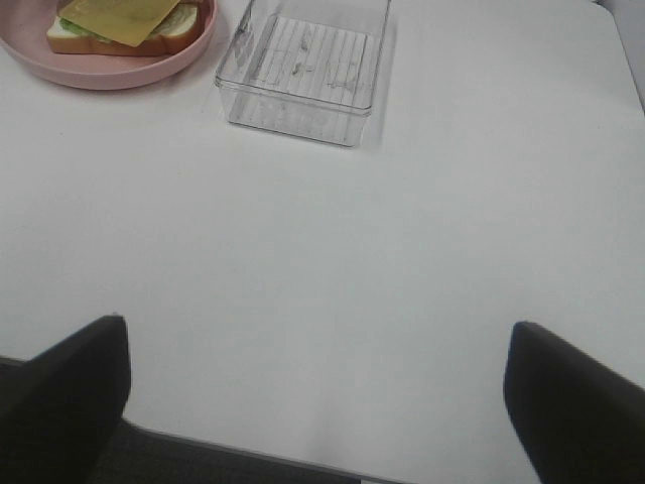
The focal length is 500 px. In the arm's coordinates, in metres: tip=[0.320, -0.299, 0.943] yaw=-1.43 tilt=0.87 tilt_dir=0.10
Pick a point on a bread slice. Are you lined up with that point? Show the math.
Bread slice: at (179, 27)
Going straight down, the gripper lands at: (295, 444)
Gap right in the image ≈ -0.115 m
Gap up in the image ≈ 0.363 m
Image right, in the arm's axes = (cos(yaw), sin(yaw)) = (cos(-1.43), sin(-1.43)) = (0.140, -0.990)
Image up, in the arm's axes = (-sin(yaw), cos(yaw)) = (0.990, 0.140)
Move = gap right · image right + gap up · image up = -0.115 · (0.140, -0.990) + 0.363 · (0.990, 0.140) = (0.343, 0.165) m
Goal = tip + move = (0.320, -0.299) + (0.343, 0.165) = (0.663, -0.134) m
Length of the move = √(0.343² + 0.165²) = 0.381 m
Lined up (within 0.02 m)? 0.381 ≥ 0.02, so no
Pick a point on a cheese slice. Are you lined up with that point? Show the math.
Cheese slice: at (122, 20)
Going straight down, the gripper lands at: (295, 444)
Gap right in the image ≈ -0.165 m
Gap up in the image ≈ 0.360 m
Image right, in the arm's axes = (cos(yaw), sin(yaw)) = (cos(-1.43), sin(-1.43)) = (0.140, -0.990)
Image up, in the arm's axes = (-sin(yaw), cos(yaw)) = (0.990, 0.140)
Move = gap right · image right + gap up · image up = -0.165 · (0.140, -0.990) + 0.360 · (0.990, 0.140) = (0.333, 0.214) m
Goal = tip + move = (0.320, -0.299) + (0.333, 0.214) = (0.653, -0.085) m
Length of the move = √(0.333² + 0.214²) = 0.396 m
Lined up (within 0.02 m)? 0.396 ≥ 0.02, so no
